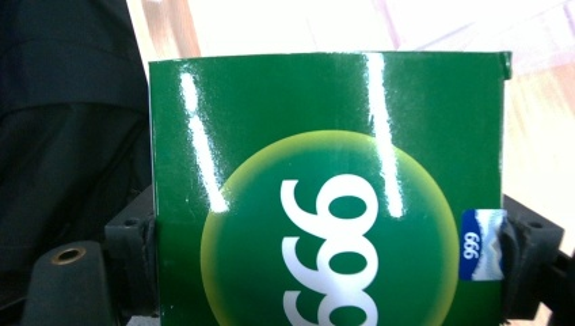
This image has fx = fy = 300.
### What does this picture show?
A shiny green box with a yellow-edged circle and white digits on it sits between black gripper jaws above a light surface.

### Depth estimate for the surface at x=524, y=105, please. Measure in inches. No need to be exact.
The surface at x=524, y=105 sits 12 inches from the camera.

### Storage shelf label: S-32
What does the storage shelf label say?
S-32

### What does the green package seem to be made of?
It seems to be made of glossy cardboard.

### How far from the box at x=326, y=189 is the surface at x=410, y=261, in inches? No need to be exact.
The distance from the surface at x=410, y=261 to the box at x=326, y=189 is 1 inch.

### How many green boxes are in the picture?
Just one

